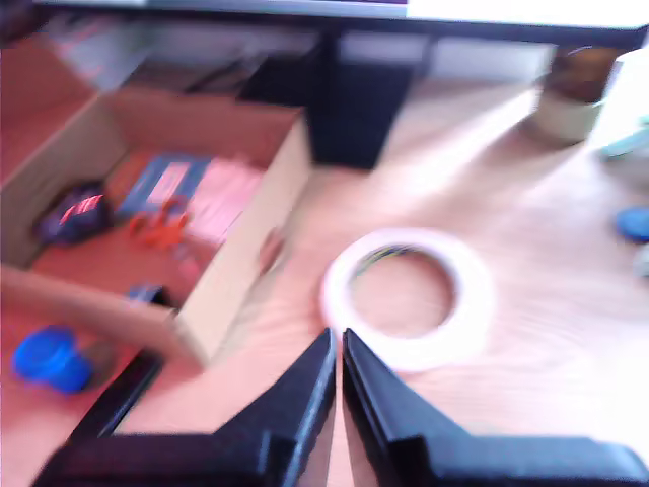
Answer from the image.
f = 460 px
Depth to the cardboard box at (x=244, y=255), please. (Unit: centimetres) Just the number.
33.0

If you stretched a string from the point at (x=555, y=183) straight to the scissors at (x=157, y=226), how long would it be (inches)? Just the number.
13.8

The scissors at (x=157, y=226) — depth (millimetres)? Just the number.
407

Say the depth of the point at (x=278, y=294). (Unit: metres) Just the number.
0.354

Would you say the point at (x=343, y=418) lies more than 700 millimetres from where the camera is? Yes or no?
No

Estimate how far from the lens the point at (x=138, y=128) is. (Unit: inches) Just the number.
17.9

